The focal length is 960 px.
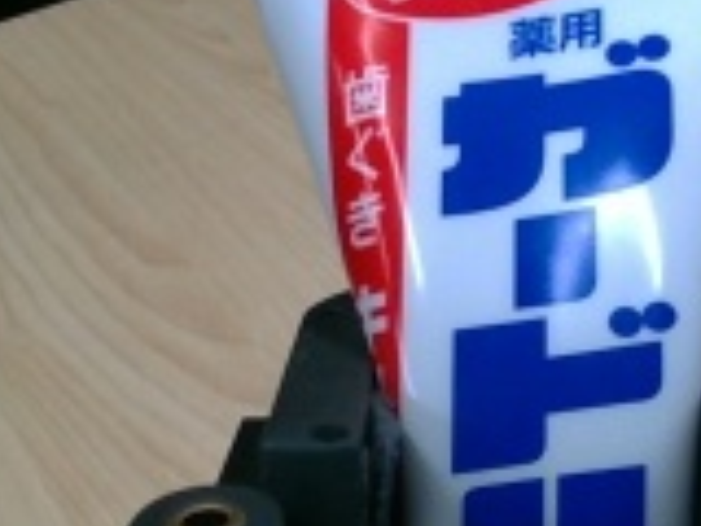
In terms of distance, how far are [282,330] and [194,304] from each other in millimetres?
37

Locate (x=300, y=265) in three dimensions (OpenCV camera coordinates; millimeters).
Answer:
(-19, 1, 378)

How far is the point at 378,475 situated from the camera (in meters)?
0.077

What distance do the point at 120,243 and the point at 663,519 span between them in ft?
1.098

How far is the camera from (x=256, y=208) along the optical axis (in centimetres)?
40.4

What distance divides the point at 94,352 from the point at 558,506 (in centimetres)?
29.2

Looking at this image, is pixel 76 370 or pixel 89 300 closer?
pixel 76 370

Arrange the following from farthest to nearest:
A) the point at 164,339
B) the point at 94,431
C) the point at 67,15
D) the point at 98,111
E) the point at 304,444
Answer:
1. the point at 67,15
2. the point at 98,111
3. the point at 164,339
4. the point at 94,431
5. the point at 304,444

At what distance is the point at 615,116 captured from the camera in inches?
2.93

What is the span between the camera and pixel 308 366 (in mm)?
85

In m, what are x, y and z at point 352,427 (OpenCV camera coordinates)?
(0.000, 0.013, 0.074)

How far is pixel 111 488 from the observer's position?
1.014 ft

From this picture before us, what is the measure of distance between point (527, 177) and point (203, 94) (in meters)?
0.405

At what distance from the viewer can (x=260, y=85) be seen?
47.0 centimetres

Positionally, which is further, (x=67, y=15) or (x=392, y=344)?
(x=67, y=15)

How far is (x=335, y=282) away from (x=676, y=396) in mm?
295

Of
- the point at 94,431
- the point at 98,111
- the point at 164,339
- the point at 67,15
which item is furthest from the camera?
the point at 67,15

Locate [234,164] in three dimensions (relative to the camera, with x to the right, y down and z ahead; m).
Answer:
(-0.050, -0.043, 0.426)

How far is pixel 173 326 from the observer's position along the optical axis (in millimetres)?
357

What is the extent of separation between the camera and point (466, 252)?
0.078 meters

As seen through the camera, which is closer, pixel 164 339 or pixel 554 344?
pixel 554 344

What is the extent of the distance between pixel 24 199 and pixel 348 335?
13.91 inches

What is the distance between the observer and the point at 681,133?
0.074 m
